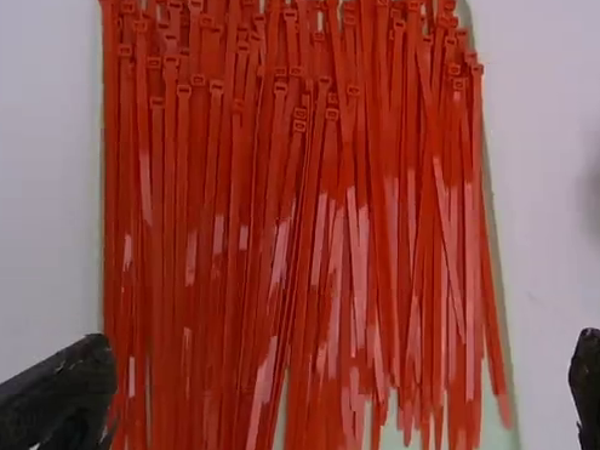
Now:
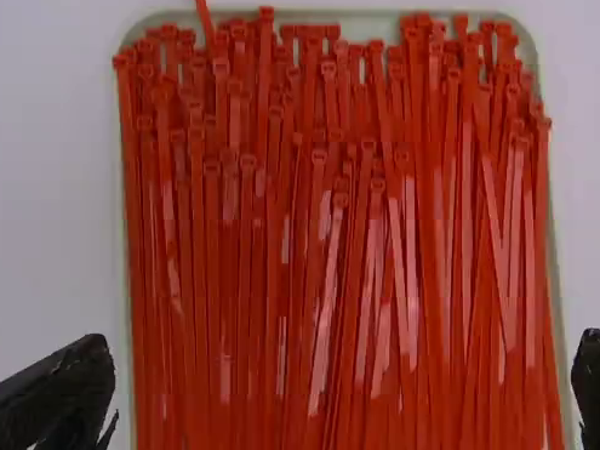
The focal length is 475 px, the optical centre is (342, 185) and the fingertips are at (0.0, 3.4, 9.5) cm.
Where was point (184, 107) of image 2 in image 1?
[161, 38]
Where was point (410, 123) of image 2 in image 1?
[361, 64]
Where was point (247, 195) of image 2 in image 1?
[216, 116]
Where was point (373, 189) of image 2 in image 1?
[328, 118]
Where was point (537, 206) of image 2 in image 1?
[473, 138]
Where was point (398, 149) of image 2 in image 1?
[351, 85]
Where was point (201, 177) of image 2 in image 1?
[175, 98]
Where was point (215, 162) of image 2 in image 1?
[187, 86]
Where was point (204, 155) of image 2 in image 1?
[177, 80]
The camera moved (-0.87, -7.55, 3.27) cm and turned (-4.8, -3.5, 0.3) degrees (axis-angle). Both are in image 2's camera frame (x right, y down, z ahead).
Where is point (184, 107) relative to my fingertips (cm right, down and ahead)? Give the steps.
In image 1: (161, 38)
Lens distortion: small
With the camera's turn undone = (161, 38) rotated by (4.8, 3.5, -0.3) degrees = (188, -2)
Disparity in y = -2 - 107 = -109 px
Pixels from centre = -2 - 185 = -187 px
Depth = (focal length · move down - pixels from centre · move ahead) / disparity = (475 · (-7.55) - (-187) · 3.27) / (-109) = (-3586.25 - (-611.49)) / (-109) = -2974.76 / (-109) = 27.3 cm
Right of the camera = (x - centre x) · depth / focal length = (184 - 342) · 27.3 / 475 = -9.1 cm
Down from the camera = (y - centre y) · depth / focal length = (107 - 185) · 27.3 / 475 = -4.5 cm
Offset = (right, down, depth) - fingertips = (-9.1, -4.5, 27.3) - (0.0, 3.4, 9.5) = (-9.1, -7.9, 17.8) cm
Would the fingertips close on that exact spot? no
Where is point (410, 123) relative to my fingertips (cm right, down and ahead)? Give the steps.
In image 1: (361, 64)
Lens distortion: small
With the camera's turn undone = (361, 64) rotated by (4.8, 3.5, -0.3) degrees = (390, 20)
Disparity in y = 20 - 123 = -103 px
Pixels from centre = 20 - 185 = -165 px
Depth = (focal length · move down - pixels from centre · move ahead) / disparity = (475 · (-7.55) - (-165) · 3.27) / (-103) = (-3586.25 - (-539.55)) / (-103) = -3046.7 / (-103) = 29.6 cm
Right of the camera = (x - centre x) · depth / focal length = (410 - 342) · 29.6 / 475 = 4.2 cm
Down from the camera = (y - centre y) · depth / focal length = (123 - 185) · 29.6 / 475 = -3.9 cm
Offset = (right, down, depth) - fingertips = (4.2, -3.9, 29.6) - (0.0, 3.4, 9.5) = (4.2, -7.3, 20.1) cm
Would the fingertips close on that exact spot? no
